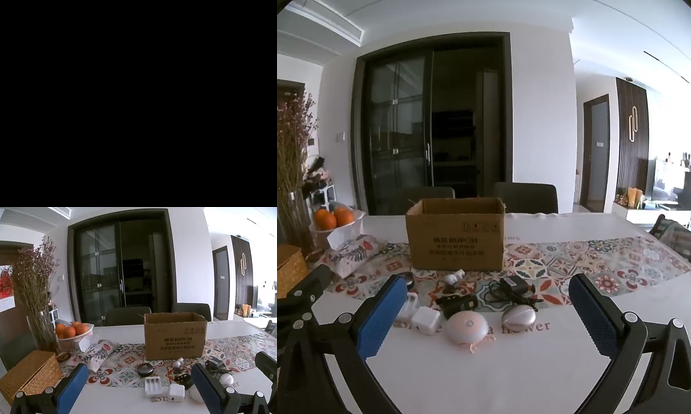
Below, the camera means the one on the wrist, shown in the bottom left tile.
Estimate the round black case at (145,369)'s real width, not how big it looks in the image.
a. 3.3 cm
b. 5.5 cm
b.
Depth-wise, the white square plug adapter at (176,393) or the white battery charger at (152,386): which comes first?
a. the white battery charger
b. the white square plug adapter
b.
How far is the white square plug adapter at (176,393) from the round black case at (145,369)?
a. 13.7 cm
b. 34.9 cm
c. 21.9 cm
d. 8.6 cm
a.
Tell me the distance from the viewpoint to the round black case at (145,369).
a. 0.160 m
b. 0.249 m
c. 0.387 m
c.
